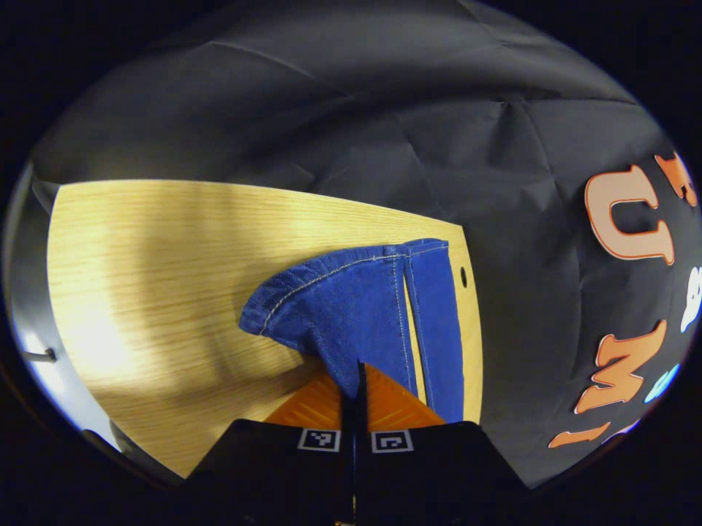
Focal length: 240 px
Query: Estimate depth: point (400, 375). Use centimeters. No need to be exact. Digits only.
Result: 22
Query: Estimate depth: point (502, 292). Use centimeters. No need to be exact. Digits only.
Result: 64
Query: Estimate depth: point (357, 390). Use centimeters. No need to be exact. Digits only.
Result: 11
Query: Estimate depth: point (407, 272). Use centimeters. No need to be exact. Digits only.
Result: 28
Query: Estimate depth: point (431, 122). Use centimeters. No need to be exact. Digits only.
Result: 55
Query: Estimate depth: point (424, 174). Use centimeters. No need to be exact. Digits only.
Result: 69
